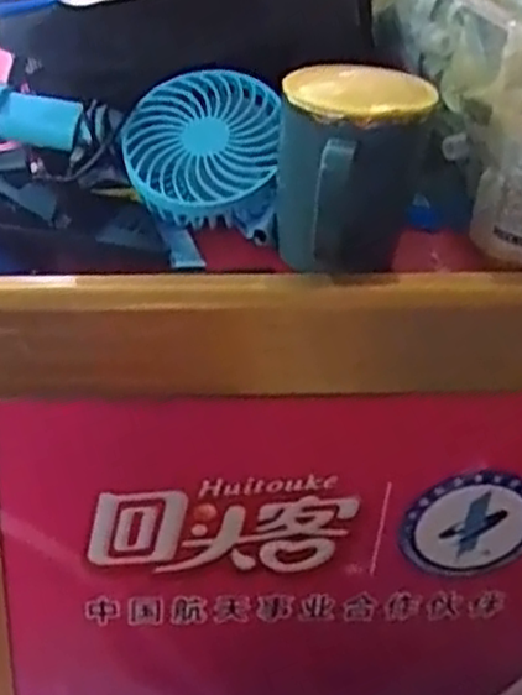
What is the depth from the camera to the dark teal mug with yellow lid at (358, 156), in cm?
50.1
